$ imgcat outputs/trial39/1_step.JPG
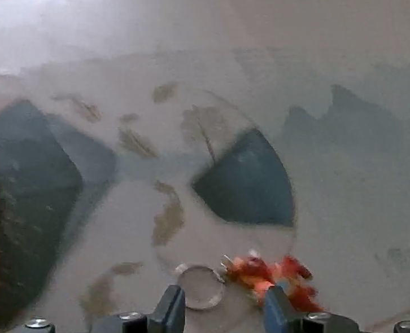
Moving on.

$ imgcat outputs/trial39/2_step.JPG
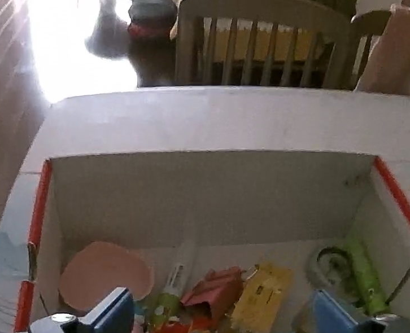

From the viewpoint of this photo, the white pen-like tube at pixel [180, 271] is 358 millimeters away.
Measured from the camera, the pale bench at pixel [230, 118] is 580 millimeters away.
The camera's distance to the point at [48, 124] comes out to 537 millimeters.
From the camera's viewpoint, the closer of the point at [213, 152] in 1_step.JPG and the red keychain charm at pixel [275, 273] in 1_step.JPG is the red keychain charm at pixel [275, 273] in 1_step.JPG.
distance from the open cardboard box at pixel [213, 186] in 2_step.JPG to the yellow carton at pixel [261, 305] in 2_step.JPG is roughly 106 millimeters
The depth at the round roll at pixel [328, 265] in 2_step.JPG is 372 millimeters.
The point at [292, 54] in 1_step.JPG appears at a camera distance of 428 millimeters.
